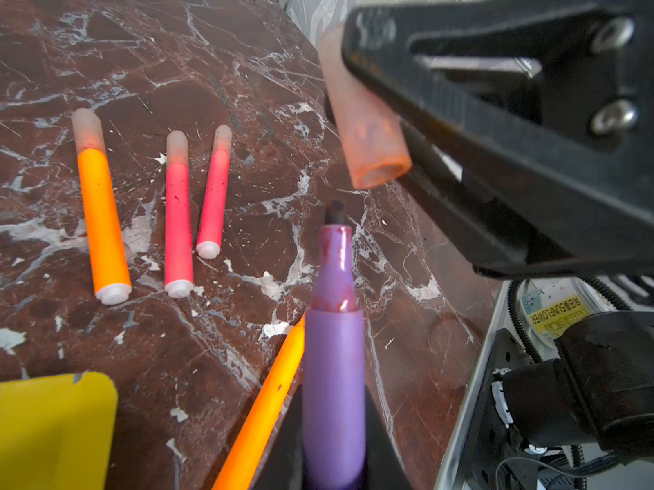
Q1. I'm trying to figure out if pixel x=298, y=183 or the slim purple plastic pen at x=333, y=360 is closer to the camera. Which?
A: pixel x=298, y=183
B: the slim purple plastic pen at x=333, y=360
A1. B

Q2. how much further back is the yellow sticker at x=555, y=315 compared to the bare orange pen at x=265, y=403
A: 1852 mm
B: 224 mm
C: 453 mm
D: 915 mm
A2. B

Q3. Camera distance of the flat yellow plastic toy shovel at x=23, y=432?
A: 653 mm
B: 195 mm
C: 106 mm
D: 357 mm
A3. C

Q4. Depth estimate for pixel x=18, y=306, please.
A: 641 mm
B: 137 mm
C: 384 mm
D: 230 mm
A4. B

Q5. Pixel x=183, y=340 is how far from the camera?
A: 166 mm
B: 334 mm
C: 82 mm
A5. A

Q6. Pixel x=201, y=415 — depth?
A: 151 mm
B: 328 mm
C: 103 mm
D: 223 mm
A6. A

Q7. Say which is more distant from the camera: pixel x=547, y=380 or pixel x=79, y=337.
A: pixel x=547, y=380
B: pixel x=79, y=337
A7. A

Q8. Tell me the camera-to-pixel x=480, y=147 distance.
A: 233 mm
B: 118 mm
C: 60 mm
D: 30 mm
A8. C

